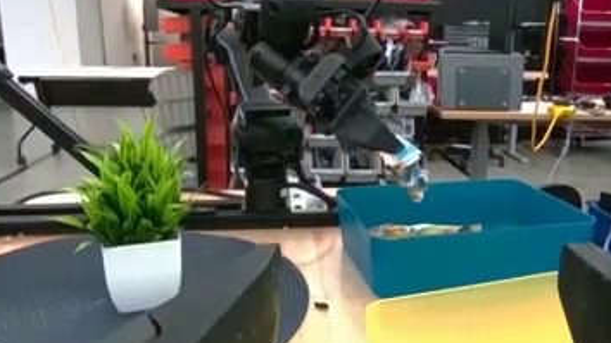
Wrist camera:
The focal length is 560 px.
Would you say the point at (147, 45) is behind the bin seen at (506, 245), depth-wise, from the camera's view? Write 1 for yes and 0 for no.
1

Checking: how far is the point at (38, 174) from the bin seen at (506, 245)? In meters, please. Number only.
3.78

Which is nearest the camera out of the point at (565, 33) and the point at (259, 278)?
point at (259, 278)

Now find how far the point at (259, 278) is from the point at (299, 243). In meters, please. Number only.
0.60

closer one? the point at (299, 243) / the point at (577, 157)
point at (299, 243)

